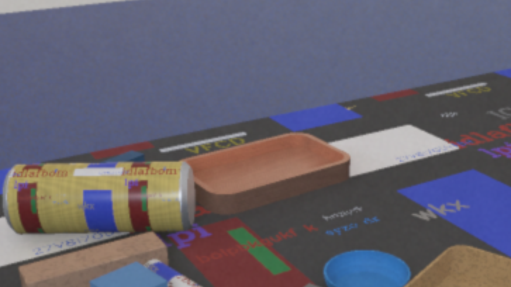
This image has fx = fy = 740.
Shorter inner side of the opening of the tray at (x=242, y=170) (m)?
0.080
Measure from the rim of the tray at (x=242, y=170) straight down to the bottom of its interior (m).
0.013
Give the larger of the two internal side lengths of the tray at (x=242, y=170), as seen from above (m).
0.131
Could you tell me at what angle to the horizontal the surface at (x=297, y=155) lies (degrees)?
0
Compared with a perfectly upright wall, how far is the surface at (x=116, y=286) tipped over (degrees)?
90
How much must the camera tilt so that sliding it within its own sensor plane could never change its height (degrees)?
69
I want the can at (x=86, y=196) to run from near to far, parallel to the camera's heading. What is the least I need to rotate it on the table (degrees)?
87
